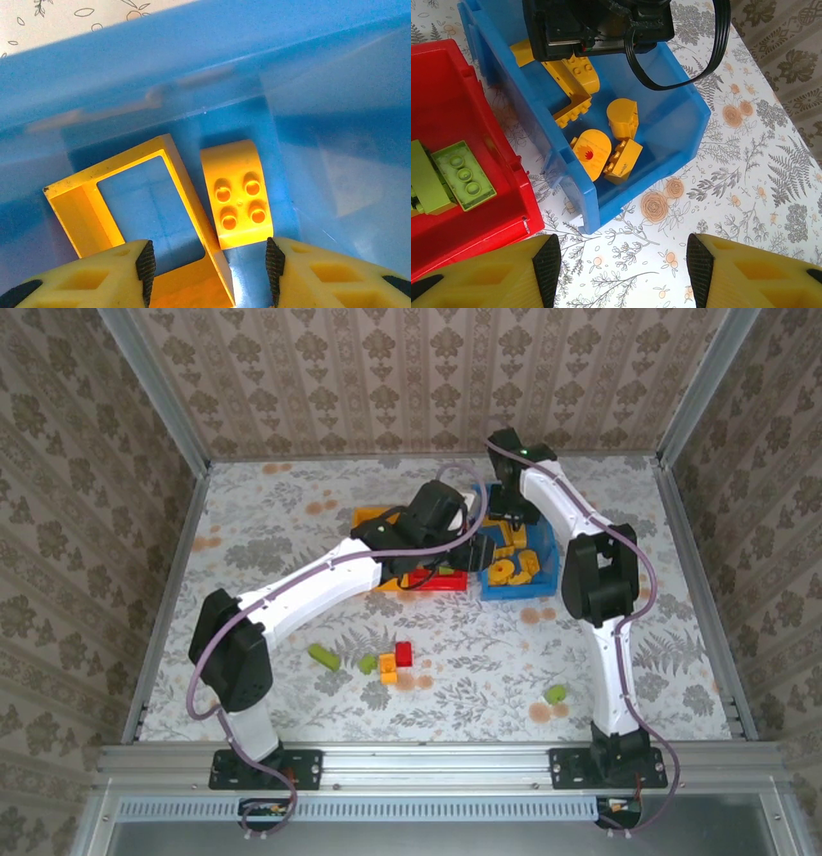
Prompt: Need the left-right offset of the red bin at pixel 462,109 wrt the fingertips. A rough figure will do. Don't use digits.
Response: One hundred seventy millimetres to the left

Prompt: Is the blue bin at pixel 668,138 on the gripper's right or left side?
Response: Right

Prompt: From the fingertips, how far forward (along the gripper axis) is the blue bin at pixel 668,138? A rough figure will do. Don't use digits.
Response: Two hundred seven millimetres

